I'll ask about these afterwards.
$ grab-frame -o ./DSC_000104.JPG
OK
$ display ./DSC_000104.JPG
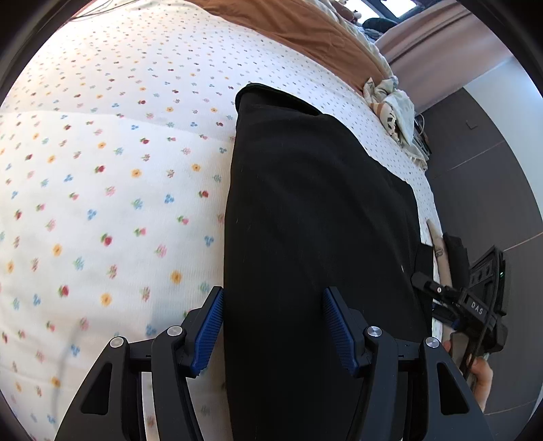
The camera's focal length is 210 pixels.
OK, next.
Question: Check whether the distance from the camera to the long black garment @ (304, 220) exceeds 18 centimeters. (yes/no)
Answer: no

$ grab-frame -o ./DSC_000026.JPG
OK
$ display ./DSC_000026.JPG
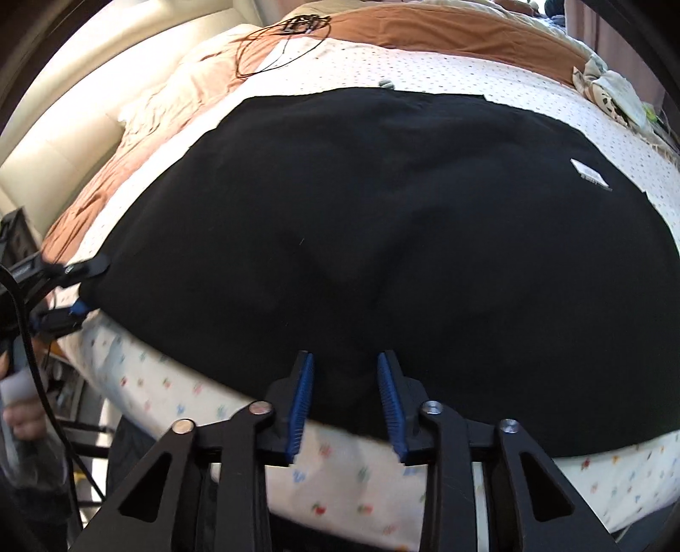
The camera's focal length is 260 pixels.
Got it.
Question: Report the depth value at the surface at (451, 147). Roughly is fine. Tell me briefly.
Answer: Roughly 16 centimeters from the viewpoint.

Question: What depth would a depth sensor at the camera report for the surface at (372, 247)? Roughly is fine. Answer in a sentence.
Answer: Its depth is about 13 centimeters.

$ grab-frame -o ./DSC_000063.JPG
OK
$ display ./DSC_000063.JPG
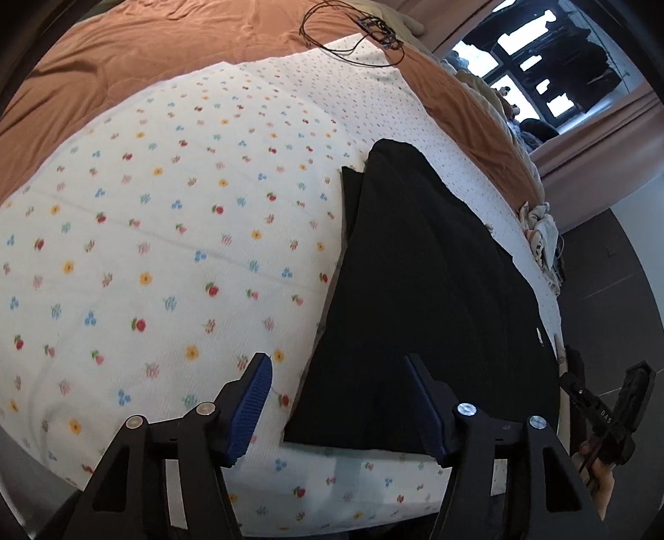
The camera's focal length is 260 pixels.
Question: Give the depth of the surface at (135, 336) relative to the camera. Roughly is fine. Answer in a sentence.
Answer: It's 9 centimeters away.

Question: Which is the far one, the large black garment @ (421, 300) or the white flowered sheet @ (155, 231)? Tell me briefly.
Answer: Looks like the large black garment.

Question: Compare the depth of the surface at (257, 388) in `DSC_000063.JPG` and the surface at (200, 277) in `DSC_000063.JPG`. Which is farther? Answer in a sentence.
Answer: The surface at (200, 277) in `DSC_000063.JPG`, it's more distant.

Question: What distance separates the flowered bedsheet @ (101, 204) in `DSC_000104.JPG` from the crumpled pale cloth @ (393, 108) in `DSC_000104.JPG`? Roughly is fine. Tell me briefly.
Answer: About 74 centimeters, straight-line.

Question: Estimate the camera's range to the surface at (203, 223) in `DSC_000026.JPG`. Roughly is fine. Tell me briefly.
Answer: 16 centimeters, roughly.

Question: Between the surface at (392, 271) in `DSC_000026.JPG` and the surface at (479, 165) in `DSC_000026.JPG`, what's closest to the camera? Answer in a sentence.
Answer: The nearer one is the surface at (392, 271) in `DSC_000026.JPG`.

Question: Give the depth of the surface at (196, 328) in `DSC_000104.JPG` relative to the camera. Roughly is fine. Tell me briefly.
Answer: Around 8 centimeters.

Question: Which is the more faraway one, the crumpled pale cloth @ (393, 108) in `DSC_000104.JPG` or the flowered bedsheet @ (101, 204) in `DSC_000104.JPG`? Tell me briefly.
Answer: Farther: the crumpled pale cloth

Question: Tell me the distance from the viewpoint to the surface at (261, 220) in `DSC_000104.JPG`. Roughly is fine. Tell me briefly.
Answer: Somewhere near 12 centimeters.

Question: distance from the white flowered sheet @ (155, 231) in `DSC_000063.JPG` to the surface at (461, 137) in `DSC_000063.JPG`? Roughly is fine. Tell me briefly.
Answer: Estimated: 89 centimeters.

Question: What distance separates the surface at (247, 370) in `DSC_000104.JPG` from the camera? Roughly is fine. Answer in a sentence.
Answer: It's 9 centimeters away.

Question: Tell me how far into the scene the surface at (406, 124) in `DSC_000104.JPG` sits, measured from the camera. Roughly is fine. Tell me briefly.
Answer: Maybe 56 centimeters.

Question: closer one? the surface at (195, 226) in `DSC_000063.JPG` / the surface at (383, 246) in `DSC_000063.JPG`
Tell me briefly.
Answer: The surface at (195, 226) in `DSC_000063.JPG`, by the look of it.

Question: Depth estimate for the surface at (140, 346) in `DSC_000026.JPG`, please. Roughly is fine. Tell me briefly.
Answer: 16 centimeters, roughly.

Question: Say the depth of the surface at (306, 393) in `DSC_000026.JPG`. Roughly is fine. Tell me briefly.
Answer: Roughly 9 centimeters.

